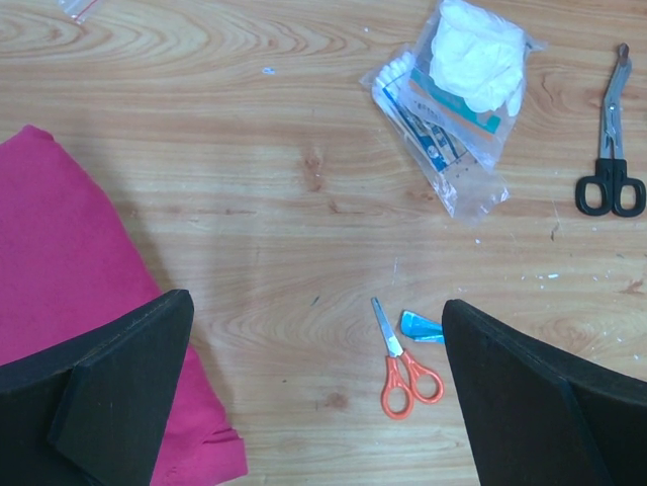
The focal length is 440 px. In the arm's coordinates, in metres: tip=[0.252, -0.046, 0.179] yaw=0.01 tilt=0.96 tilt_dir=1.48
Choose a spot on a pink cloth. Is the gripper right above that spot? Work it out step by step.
Pink cloth: pixel (13, 268)
Where the gripper would land: (284, 291)
Gap right in the image ≈ -0.155 m
Gap up in the image ≈ 0.012 m
Image right, in the arm's axes = (cos(yaw), sin(yaw)) = (cos(0.01), sin(0.01)) = (1.000, 0.010)
Image up, in the arm's axes = (-sin(yaw), cos(yaw)) = (-0.010, 1.000)
Move = gap right × image right + gap up × image up = -0.155 × (1.000, 0.010) + 0.012 × (-0.010, 1.000) = (-0.155, 0.010) m
Target = tip + move = (0.252, -0.046) + (-0.155, 0.010) = (0.097, -0.036) m
Length of the move = √((-0.155)² + 0.010²) = 0.155 m
Lined up (within 0.02 m)? 0.155 ≥ 0.02, so no
